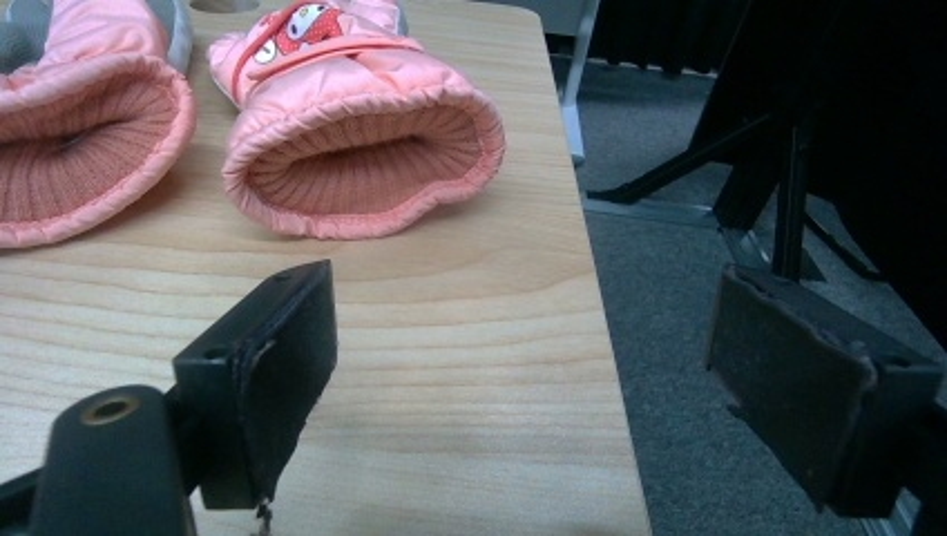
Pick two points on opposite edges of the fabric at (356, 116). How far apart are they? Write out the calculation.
True span ≈ 8.5 cm
Edges: (231, 133), (490, 100)
Span in the image = sqrt((490 - 231)^2 + (133 - 100)^2) = 261 px
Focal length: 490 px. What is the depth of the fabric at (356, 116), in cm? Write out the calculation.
Depth = focal length * true span / span in the image = 490 * 8.5 / 261 = 16.0 cm
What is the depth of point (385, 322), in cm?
15.8
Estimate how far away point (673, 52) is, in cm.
178.0
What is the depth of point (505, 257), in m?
0.19
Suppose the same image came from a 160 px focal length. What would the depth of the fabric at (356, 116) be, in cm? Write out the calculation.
Depth = focal length * true span / span in the image = 160 * 8.5 / 261 = 5.2 cm
